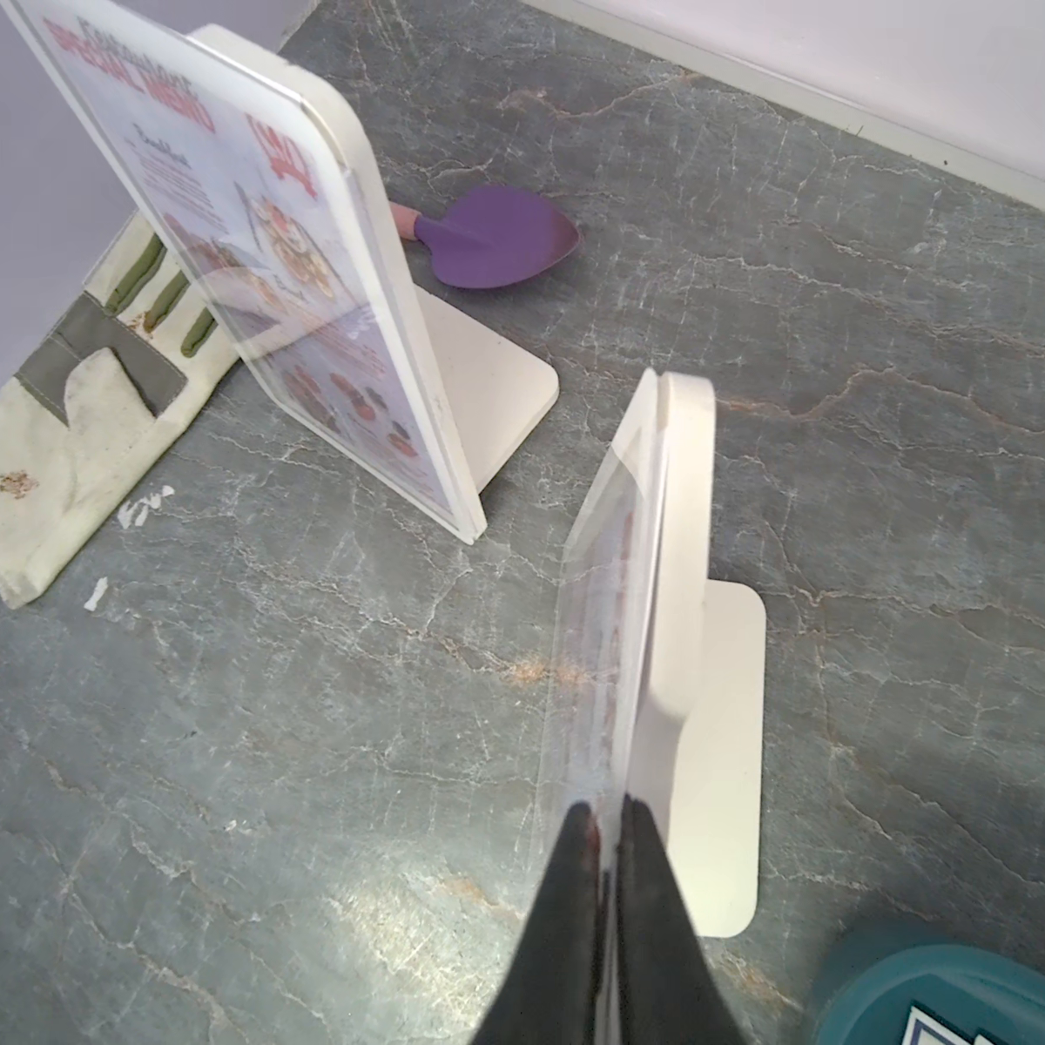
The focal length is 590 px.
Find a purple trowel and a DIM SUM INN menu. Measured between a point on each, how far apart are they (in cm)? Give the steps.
Purple trowel: pixel (501, 237), depth ≈ 36.8 cm
DIM SUM INN menu: pixel (222, 158), depth ≈ 17.9 cm
Offset in the image plane ≈ 8.0 cm
Depth offset = 36.8 - 17.9 = 18.9 cm
Straight-line distance = √(offset in the image plane² + depth offset²) = √(8.0² + 18.9²) = 20.5 cm
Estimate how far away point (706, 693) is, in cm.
29.0
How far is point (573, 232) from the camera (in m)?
0.353
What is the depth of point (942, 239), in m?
0.342
